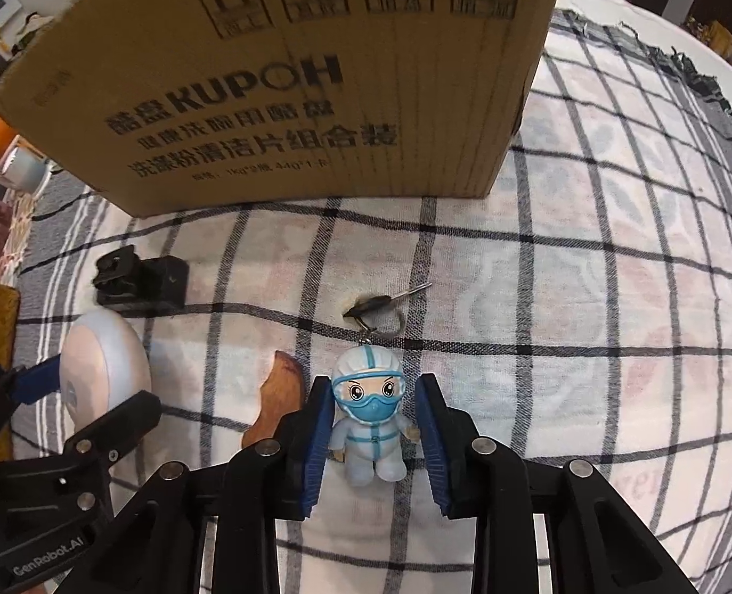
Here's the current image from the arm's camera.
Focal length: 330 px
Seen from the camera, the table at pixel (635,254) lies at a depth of 14.3 cm.
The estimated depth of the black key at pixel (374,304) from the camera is 15.0 cm.
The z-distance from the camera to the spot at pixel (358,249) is 16.3 cm.
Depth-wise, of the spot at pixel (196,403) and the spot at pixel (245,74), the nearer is the spot at pixel (245,74).
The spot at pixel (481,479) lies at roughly 6.7 cm from the camera.
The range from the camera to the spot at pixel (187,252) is 17.8 cm.
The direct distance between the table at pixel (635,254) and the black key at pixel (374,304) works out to 15.6 cm.
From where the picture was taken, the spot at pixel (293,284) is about 16.3 cm away.
